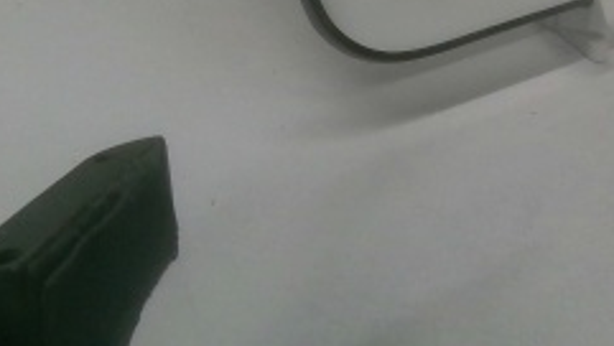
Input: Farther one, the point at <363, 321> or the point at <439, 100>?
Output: The point at <439, 100>
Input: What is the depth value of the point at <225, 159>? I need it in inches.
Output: 7.9 inches
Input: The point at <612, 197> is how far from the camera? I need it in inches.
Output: 7.2 inches
